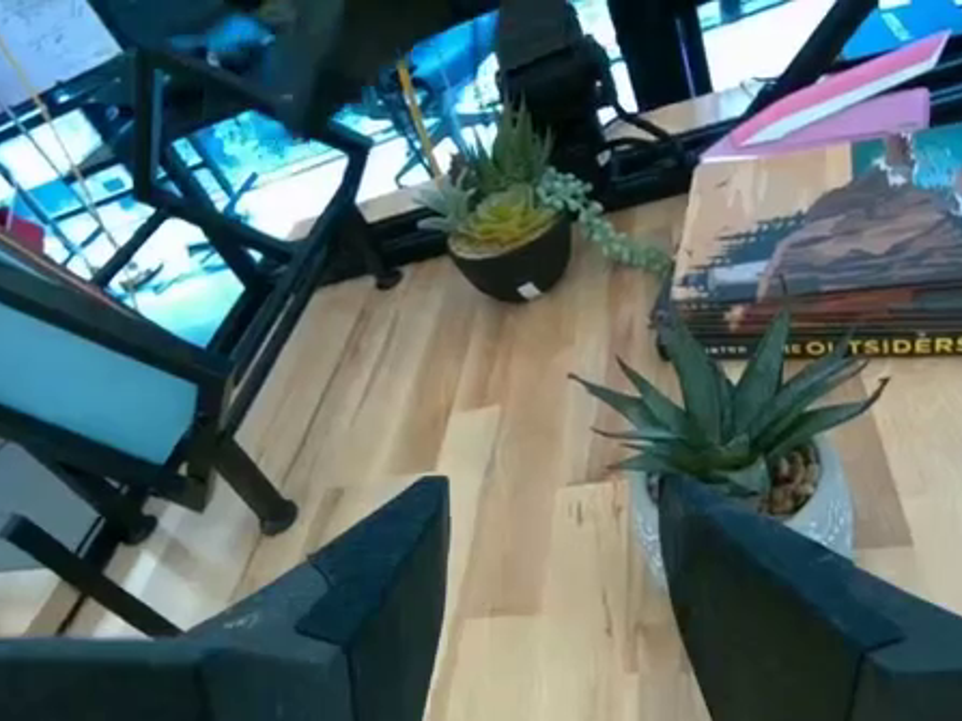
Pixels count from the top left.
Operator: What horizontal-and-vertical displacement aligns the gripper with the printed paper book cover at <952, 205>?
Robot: right 10.4 inches, then up 0.8 inches
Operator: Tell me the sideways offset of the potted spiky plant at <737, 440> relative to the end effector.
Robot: right 3.6 inches
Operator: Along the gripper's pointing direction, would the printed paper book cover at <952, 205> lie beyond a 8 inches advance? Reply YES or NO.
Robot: YES
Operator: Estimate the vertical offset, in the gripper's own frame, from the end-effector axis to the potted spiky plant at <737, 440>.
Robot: down 2.4 inches
